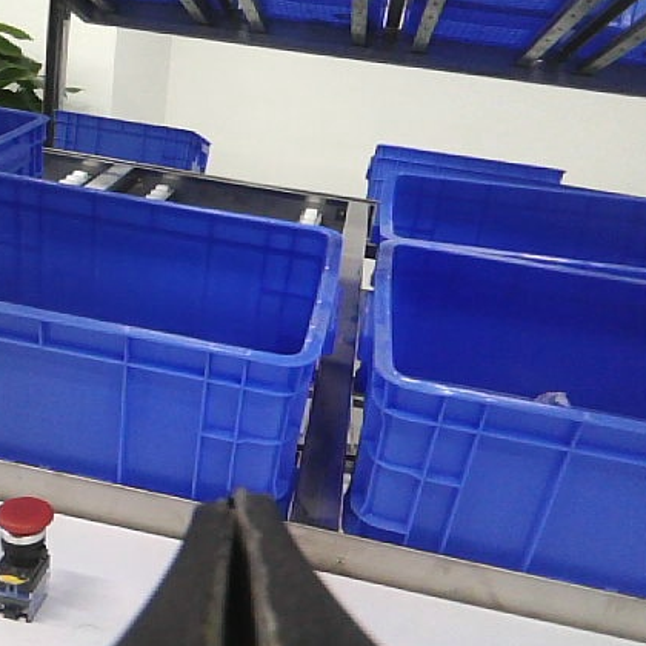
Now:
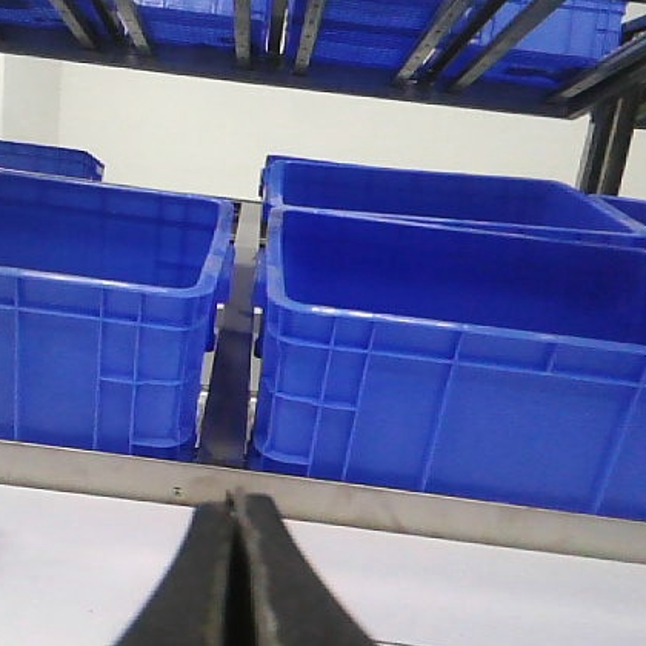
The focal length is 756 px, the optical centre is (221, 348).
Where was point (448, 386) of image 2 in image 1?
[561, 473]
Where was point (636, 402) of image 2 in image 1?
out of view
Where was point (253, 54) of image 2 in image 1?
[369, 31]
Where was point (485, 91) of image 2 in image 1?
[621, 74]
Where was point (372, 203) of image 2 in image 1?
[489, 220]
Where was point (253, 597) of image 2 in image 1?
on the gripper
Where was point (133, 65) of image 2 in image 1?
[244, 40]
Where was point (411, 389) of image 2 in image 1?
[521, 472]
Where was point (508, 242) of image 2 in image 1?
[638, 289]
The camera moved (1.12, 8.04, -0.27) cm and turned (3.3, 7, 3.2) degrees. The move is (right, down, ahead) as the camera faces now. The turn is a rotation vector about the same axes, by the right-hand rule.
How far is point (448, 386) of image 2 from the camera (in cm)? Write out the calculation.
In image 1: (561, 473)
Lens distortion: small
Without the rotation = (561, 473) rotated by (-3.3, -7, -3.2) degrees = (465, 495)
Disparity in y = 495 - 386 = 109 px
Pixels from centre = 495 - 348 = 147 px
Depth = (focal length · move down - pixels from centre · move ahead) / disparity = (756 · 8.04 - 147 · (-0.27)) / 109 = (6078.24 - (-39.69)) / 109 = 6117.93 / 109 = 56.1 cm
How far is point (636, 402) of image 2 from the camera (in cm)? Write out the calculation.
In image 1: out of view, so can't triangulate
Depth by eye ≈ 55.9 cm
